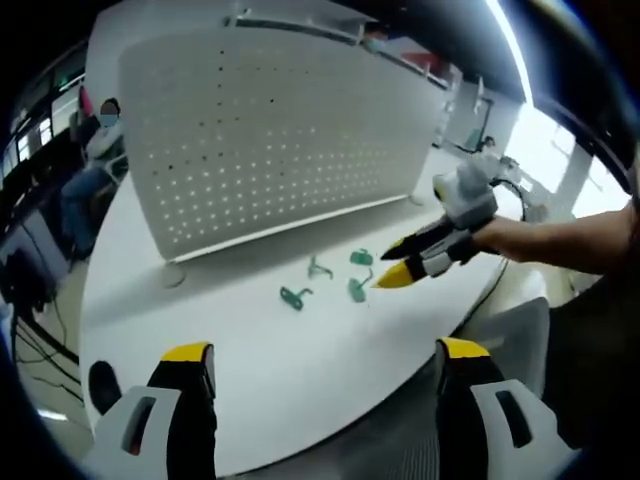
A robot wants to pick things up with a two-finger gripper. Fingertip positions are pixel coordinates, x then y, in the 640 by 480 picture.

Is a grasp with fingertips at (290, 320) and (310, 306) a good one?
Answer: No

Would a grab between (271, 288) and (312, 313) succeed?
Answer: Yes

